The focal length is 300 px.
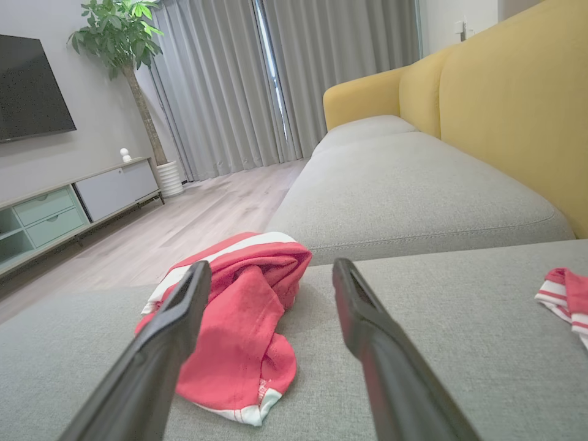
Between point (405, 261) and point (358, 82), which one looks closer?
point (405, 261)

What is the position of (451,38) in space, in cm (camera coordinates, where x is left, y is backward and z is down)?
(-102.1, -211.4, -117.9)

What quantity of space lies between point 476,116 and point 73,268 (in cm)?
218.3

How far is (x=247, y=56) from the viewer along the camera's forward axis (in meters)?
3.406

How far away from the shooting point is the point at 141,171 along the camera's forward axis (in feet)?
9.005

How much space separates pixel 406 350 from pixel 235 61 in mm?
3879

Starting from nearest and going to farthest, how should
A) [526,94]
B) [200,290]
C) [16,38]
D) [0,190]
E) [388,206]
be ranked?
[200,290] < [388,206] < [526,94] < [0,190] < [16,38]

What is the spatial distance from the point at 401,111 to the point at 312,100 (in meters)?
1.338

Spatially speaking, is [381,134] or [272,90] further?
[272,90]

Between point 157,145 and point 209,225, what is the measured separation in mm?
1770

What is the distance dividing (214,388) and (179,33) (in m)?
4.108

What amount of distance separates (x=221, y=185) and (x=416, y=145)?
247.4 centimetres

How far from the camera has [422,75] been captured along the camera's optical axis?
164.5 cm

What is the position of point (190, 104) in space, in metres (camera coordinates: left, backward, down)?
(1.255, -3.675, -1.406)

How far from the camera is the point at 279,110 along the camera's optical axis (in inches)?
140.07

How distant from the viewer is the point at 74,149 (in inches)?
97.05

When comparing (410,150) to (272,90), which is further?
(272,90)

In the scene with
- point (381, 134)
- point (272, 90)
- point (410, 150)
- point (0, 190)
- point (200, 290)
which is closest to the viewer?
point (200, 290)

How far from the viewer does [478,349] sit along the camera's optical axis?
224 mm

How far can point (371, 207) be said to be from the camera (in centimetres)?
61.4

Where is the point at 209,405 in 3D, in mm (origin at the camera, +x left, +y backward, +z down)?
(61, -206, 135)

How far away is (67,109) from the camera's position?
7.801 ft

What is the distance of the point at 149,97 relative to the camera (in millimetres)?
3471
